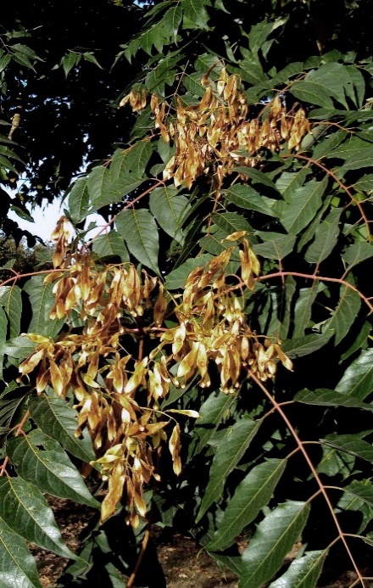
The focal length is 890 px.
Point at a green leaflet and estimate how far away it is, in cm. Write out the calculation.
Location: (227, 459)
Edges: (196, 522), (248, 419)
Apparent size = sqrt((248 - 196)^2 + (522 - 419)^2) = 115 px
Real size ≈ 10.7 cm
Distance = focal length * real size / apparent size = 890 * 10.7 / 115 = 82.8 cm
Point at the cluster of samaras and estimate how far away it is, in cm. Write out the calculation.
Location: (149, 377)
Edges: (78, 433), (241, 232)
Apparent size = sqrt((241 - 78)^2 + (433 - 232)^2) = 259 px
Real size ≈ 23.4 cm
Distance = focal length * real size / apparent size = 890 * 23.4 / 259 = 80.4 cm
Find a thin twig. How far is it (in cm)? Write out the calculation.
Location: (311, 468)
Edges: (248, 370), (364, 585)
Apparent size = sqrt((364 - 248)^2 + (585 - 370)^2) = 244 px
Real size ≈ 22.9 cm
Distance = focal length * real size / apparent size = 890 * 22.9 / 244 = 83.5 cm
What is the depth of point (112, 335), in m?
0.829
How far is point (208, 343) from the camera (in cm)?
78.6
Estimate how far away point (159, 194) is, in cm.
103.9
